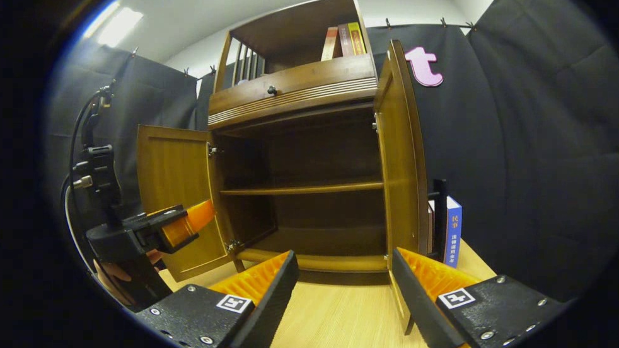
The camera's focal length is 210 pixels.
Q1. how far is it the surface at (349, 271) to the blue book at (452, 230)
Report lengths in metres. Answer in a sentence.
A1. Taking depth into account, the surface at (349, 271) and the blue book at (452, 230) are 0.332 meters apart.

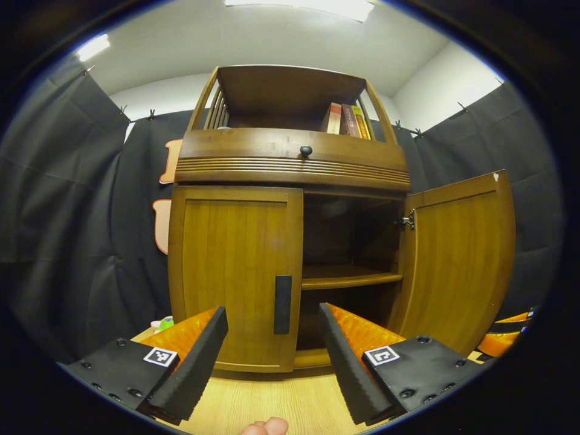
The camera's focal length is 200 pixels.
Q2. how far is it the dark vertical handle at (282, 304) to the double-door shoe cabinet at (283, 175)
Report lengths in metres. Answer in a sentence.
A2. Taking depth into account, the dark vertical handle at (282, 304) and the double-door shoe cabinet at (283, 175) are 0.294 meters apart.

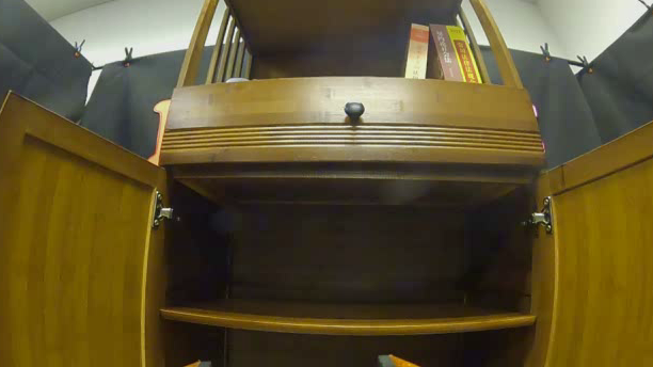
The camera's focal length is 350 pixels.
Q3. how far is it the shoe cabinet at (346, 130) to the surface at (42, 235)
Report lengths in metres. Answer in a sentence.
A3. Taking depth into account, the shoe cabinet at (346, 130) and the surface at (42, 235) are 0.395 meters apart.

